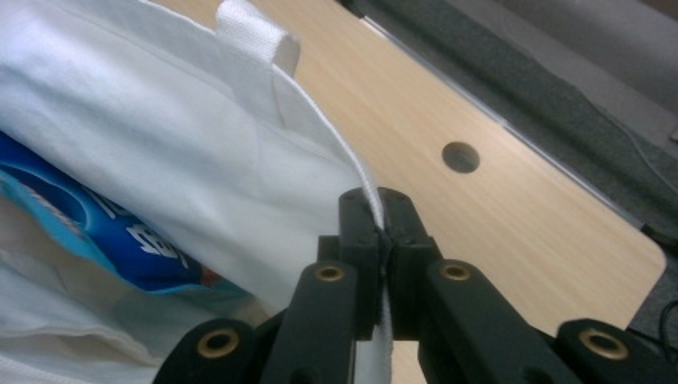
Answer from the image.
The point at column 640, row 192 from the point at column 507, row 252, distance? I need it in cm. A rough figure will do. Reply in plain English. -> Going straight from the point at column 640, row 192 to the point at column 507, row 252 covers 117 centimetres.
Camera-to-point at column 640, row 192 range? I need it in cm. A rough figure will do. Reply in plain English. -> The scene depth at the point at column 640, row 192 is 119 centimetres.
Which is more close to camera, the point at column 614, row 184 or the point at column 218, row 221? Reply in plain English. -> Of the point at column 614, row 184 and the point at column 218, row 221, the lower depth value goes to the point at column 218, row 221.
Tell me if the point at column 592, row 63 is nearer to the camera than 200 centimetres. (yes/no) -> Yes.
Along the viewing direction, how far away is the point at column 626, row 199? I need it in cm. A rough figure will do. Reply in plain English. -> The distance between the lens and the point at column 626, row 199 is 119 centimetres.
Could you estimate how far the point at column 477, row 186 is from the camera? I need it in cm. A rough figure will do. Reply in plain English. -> The point at column 477, row 186 appears at a camera distance of 43 centimetres.
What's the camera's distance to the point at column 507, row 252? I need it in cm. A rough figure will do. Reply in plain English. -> The scene depth at the point at column 507, row 252 is 39 centimetres.
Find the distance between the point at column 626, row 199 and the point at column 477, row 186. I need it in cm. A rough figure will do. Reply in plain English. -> The point at column 626, row 199 and the point at column 477, row 186 are 113 centimetres apart.
